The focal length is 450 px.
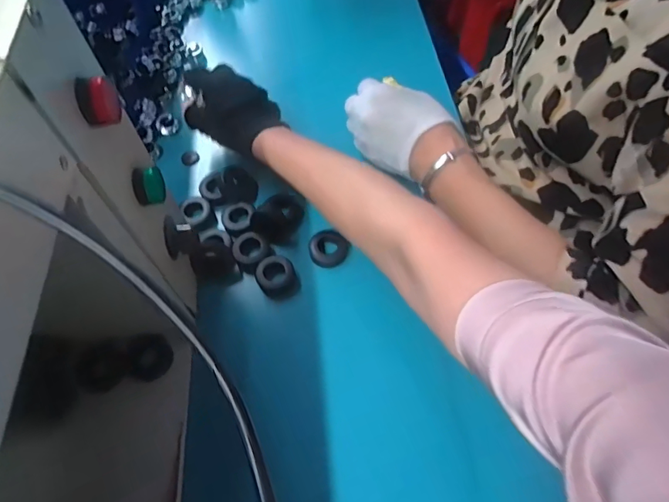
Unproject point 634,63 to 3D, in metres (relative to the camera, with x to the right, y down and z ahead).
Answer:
(0.236, -0.148, 0.356)

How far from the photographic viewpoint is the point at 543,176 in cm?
51.5

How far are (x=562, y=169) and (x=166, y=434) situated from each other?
0.464m

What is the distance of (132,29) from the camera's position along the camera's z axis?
0.630 metres

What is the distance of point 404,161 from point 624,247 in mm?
207

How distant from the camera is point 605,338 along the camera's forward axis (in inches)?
8.71

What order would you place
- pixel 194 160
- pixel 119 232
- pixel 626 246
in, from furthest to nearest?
pixel 194 160 > pixel 626 246 > pixel 119 232

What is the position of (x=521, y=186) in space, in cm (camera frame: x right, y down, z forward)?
(21.7, -7.5, 52.7)

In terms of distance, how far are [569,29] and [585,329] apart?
328mm

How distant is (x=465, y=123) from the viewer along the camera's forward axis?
2.008 ft

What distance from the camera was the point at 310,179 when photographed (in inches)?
15.57

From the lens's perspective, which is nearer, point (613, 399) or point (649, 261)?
point (613, 399)

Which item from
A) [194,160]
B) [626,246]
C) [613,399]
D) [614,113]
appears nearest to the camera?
[613,399]

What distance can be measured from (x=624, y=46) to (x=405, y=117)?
187mm

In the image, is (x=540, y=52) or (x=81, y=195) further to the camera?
(x=540, y=52)

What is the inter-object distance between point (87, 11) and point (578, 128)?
68.6 centimetres

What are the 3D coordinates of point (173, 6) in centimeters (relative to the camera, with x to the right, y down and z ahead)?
(-24.7, -37.5, 69.4)

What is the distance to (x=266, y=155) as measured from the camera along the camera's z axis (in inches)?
17.01

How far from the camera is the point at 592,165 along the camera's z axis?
433 mm

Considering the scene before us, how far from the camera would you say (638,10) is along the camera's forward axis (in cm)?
35.9

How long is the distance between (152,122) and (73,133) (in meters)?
0.333

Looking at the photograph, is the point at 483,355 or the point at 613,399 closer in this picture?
the point at 613,399

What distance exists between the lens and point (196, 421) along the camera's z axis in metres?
0.382
